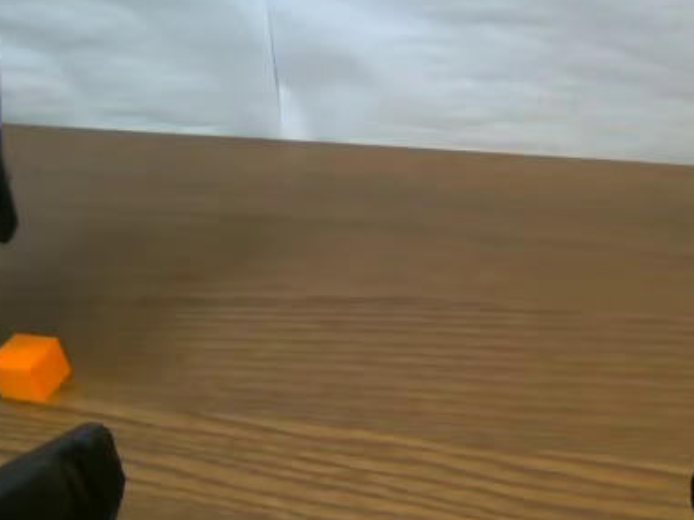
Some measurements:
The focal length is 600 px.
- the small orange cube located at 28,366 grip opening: 4.0 cm
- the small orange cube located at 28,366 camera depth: 31.8 cm
